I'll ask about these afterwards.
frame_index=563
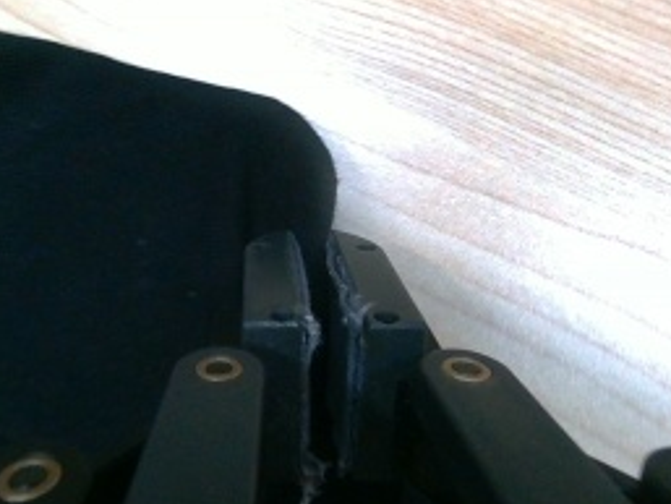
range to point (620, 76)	5.3 in
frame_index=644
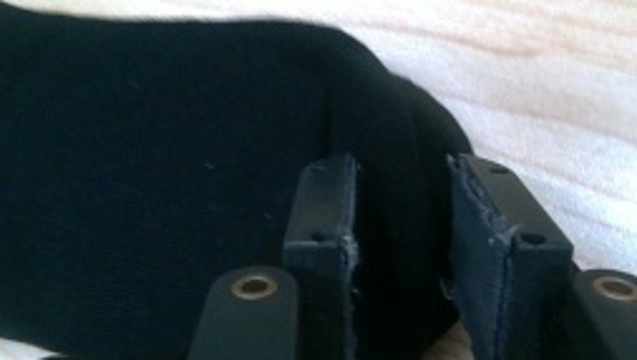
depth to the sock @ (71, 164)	5.1 in
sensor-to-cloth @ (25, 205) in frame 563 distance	4.1 in
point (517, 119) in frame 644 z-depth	5.0 in
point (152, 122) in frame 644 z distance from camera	5.1 in
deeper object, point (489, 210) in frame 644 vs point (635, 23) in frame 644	point (635, 23) in frame 644
